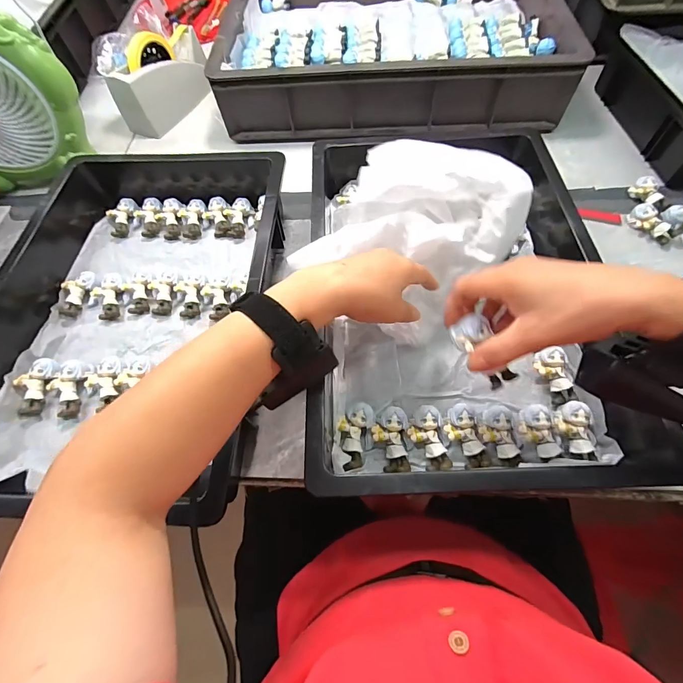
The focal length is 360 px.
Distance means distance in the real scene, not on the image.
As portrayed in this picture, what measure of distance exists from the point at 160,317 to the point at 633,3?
0.835 m

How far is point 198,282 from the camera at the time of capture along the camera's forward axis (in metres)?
0.468

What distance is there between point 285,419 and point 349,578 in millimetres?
168

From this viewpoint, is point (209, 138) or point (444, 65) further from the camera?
point (209, 138)

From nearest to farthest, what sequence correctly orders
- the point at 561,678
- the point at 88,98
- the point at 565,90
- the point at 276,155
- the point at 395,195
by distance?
the point at 561,678, the point at 395,195, the point at 276,155, the point at 565,90, the point at 88,98

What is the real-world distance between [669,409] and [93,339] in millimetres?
593

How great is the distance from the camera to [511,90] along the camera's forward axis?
533 millimetres

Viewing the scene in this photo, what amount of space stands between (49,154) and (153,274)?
0.986ft

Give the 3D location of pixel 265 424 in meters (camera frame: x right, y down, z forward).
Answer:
(-0.085, 0.091, 0.418)

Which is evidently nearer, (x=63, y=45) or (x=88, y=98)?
(x=63, y=45)

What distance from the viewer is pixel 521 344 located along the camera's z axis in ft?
0.843

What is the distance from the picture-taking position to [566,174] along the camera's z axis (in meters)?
0.566

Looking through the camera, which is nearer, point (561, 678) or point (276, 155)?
point (561, 678)

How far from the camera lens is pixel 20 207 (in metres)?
0.611

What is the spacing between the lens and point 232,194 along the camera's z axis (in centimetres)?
53.3

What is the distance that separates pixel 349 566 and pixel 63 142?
2.331 feet

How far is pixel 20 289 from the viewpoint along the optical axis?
0.505m

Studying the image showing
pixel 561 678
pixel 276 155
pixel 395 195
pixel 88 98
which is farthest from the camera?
pixel 88 98

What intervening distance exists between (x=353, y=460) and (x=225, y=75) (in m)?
0.581

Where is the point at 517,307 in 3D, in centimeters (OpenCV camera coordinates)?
(12.7, -2.5, 25.8)

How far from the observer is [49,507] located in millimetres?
196

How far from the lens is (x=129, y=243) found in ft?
1.766

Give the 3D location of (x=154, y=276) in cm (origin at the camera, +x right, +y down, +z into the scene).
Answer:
(-25.1, -8.9, 48.3)
